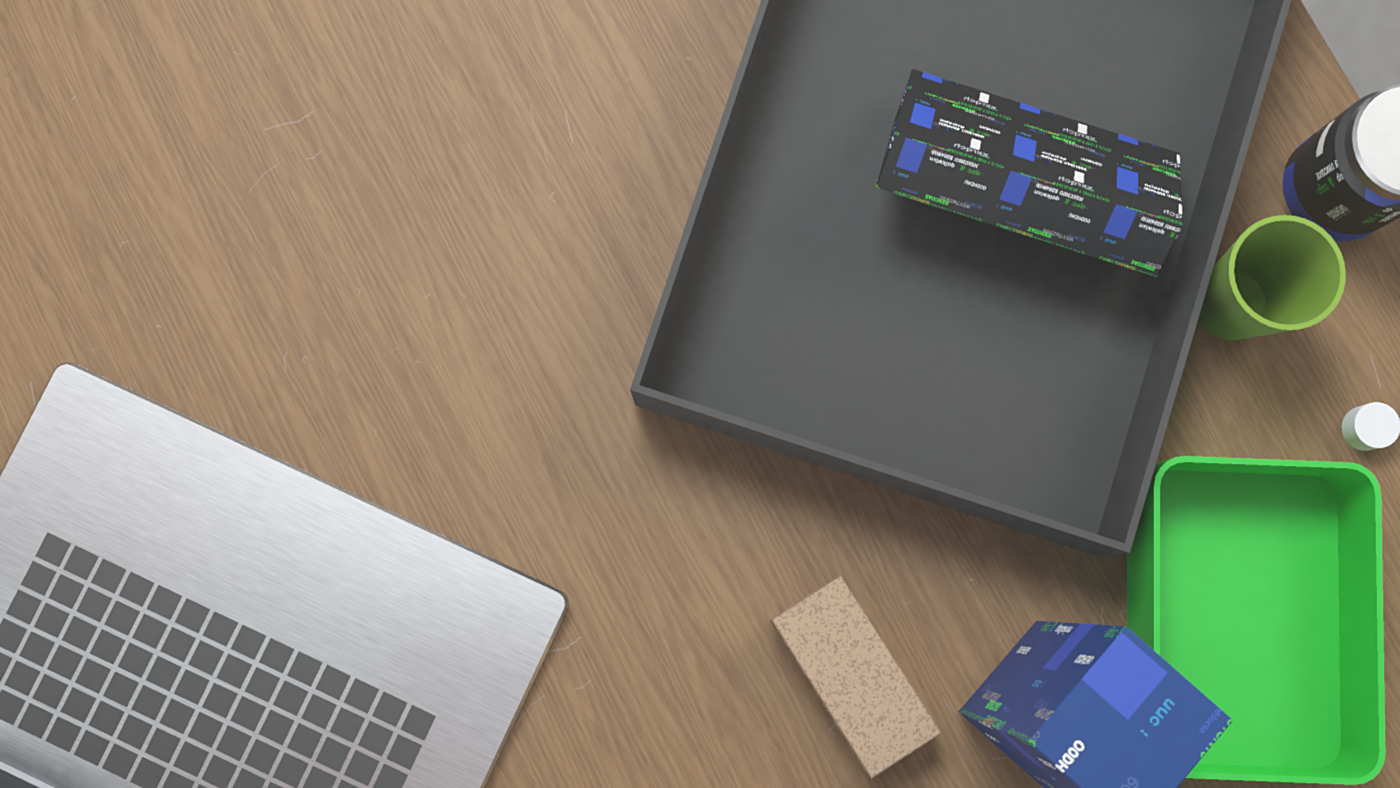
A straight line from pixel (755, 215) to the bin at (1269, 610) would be 39.9cm long.
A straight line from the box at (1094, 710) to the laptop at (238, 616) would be 51.0cm long.
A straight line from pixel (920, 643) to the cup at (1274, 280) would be 31.2cm long.
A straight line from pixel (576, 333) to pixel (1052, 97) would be 33.8cm long.
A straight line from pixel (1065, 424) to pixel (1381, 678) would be 23.1cm long.
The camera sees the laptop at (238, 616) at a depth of 96.1cm.
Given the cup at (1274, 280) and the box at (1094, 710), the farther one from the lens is the cup.
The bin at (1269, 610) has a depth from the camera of 97.1cm.
